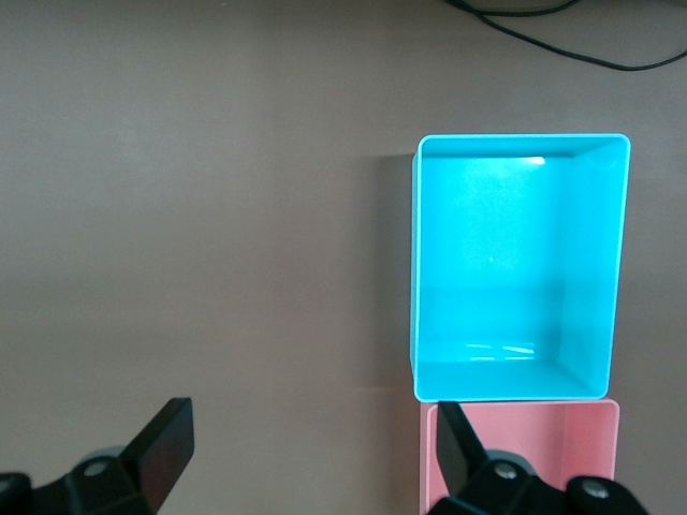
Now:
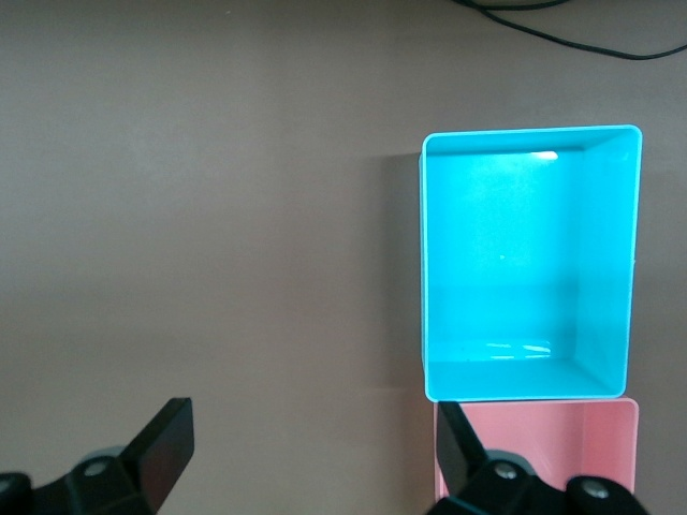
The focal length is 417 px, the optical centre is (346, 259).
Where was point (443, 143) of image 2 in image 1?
[438, 145]
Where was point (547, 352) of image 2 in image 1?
[531, 354]
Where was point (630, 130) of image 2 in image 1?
[619, 139]
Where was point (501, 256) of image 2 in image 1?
[491, 259]
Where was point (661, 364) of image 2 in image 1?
[641, 367]
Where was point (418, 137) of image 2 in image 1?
[412, 139]
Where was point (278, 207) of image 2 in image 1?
[270, 204]
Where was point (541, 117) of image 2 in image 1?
[533, 123]
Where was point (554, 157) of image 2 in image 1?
[544, 162]
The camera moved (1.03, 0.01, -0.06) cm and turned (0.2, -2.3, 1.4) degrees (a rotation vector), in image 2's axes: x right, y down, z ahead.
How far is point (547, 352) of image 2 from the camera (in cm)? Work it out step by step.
In image 1: (531, 354)
Lens distortion: small
With the camera's turn undone = (531, 354) rotated by (-0.2, 2.3, -1.4) degrees = (554, 353)
Shift in x = 554 − 547 = 7 px, too small to triangulate
Depth ≈ 59.0 cm
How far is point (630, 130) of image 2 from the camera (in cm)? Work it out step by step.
In image 1: (619, 139)
Lens distortion: small
With the camera's turn undone = (619, 139) rotated by (-0.2, 2.3, -1.4) degrees = (640, 130)
Shift in x = 640 − 630 = 10 px
Pixels from centre = 640 − 346 = 294 px
Depth = (focal length × move right − pixels from centre × move ahead) / shift = (417 × 1.03 − 294 × (-0.06)) / 10 = (429.51 − (-17.64)) / 10 = 447.15 / 10 = 44.7 cm
